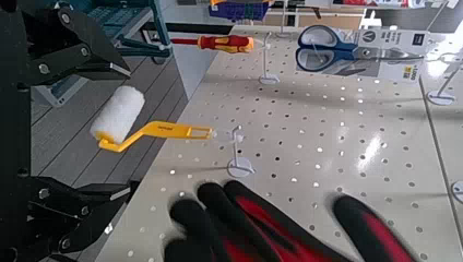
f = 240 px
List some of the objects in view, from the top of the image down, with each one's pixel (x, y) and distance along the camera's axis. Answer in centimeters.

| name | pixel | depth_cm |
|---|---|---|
| red yellow screwdriver | [232, 44] | 40.6 |
| blue scissors | [320, 47] | 36.3 |
| white hook stand | [268, 79] | 45.8 |
| white hook stand | [439, 97] | 38.3 |
| white hook stand | [238, 167] | 34.1 |

